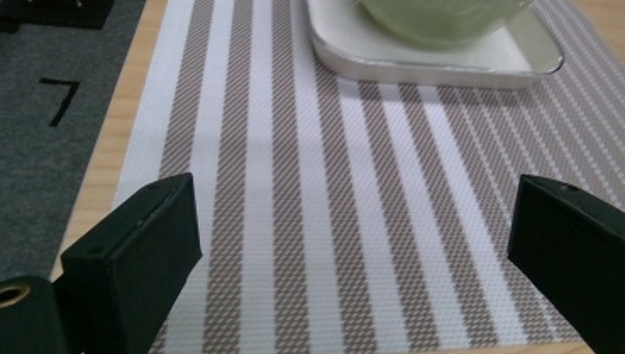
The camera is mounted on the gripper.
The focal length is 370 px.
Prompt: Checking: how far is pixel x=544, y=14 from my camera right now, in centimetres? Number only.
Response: 26.7

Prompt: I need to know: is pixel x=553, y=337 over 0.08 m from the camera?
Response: Yes

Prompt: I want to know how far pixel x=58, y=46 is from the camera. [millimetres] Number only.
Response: 1057

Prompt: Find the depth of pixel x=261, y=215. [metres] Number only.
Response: 0.143

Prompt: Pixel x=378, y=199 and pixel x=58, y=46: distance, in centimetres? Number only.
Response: 123.7

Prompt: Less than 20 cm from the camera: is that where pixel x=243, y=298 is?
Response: Yes

